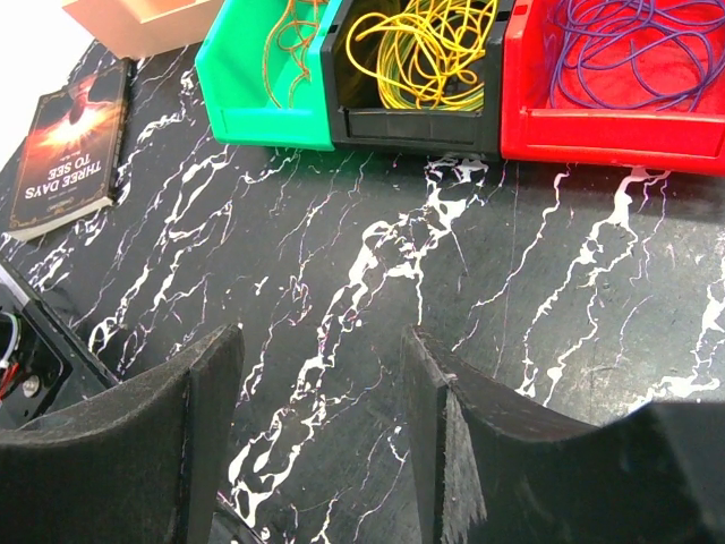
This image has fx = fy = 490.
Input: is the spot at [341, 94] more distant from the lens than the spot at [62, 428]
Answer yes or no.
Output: Yes.
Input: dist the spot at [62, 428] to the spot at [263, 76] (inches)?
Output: 16.0
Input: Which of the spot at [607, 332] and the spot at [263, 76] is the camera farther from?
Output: spot at [263, 76]
